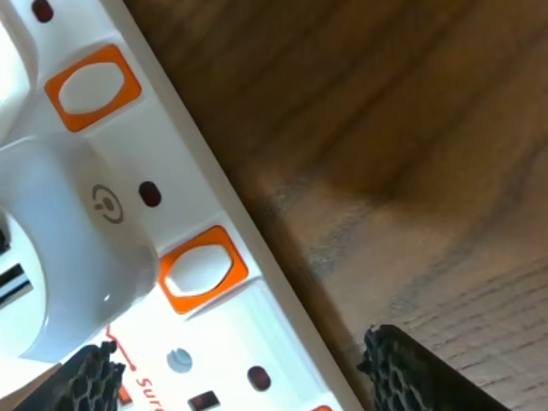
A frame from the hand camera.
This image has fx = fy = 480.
Q: need the TCP aimed at the white plug adapter near (34, 304), camera frame up or down? Answer in a sentence.
A: Shift up.
Q: How would the gripper need to translate, in its own coordinates, for its tips to touch the power strip? Answer in a sentence.
A: It needs 53 mm to the left, 61 mm up and 54 mm forward.
Q: Should the hand be moved left or right to match up with the white plug adapter near (34, 304)? Answer in a sentence.
A: I'd say left.
